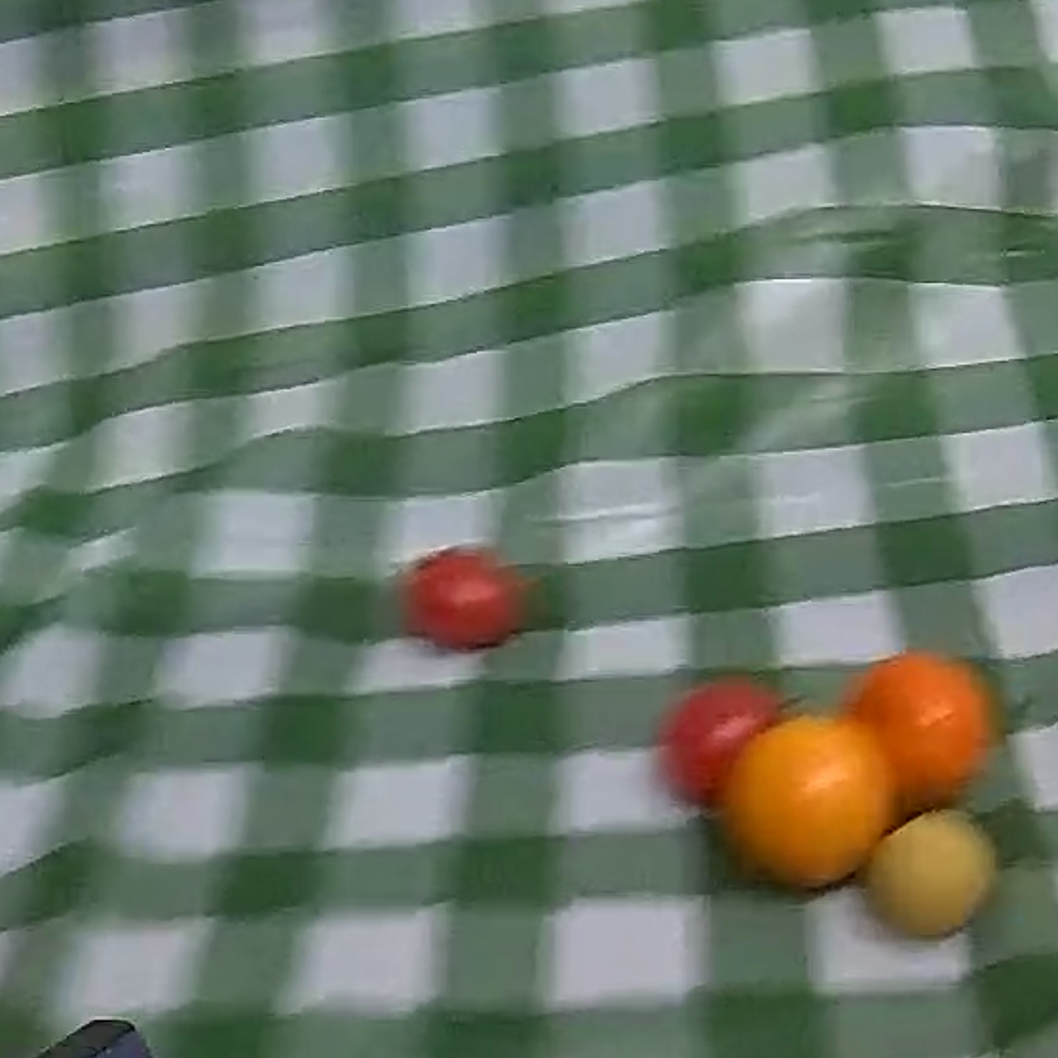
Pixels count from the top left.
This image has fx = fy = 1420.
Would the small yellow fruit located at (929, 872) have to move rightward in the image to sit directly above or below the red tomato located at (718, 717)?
No

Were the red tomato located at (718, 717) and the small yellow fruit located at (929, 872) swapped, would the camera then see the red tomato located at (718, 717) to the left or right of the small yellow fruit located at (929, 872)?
Right

